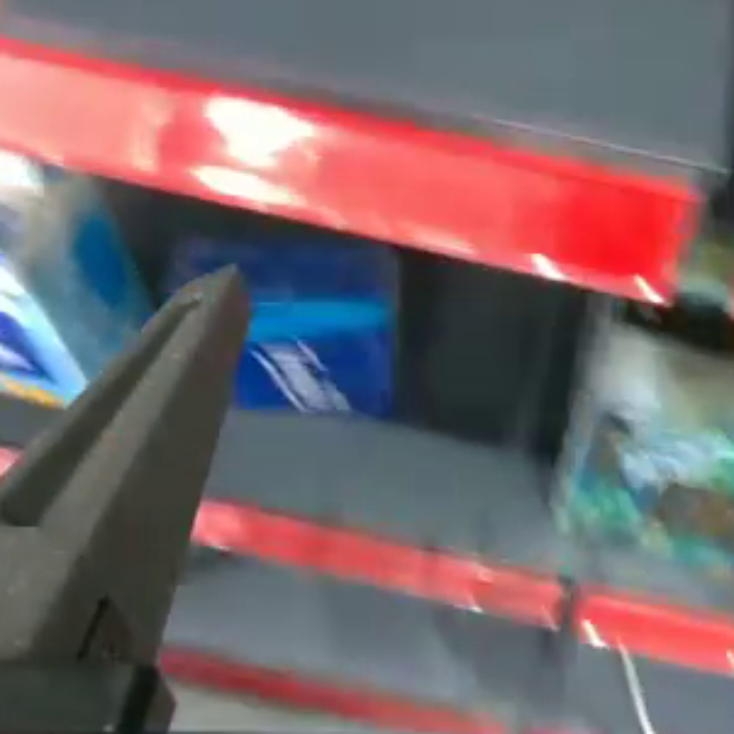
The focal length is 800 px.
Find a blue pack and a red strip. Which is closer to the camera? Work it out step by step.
Blue pack: pixel (315, 367), depth: about 57.6 cm
Red strip: pixel (452, 196), depth: about 26.4 cm
Compare the depths: 26.4 < 57.6
Closer to the camera: red strip
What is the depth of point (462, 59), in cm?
27.5
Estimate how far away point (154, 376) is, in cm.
9.7
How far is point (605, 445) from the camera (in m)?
0.459
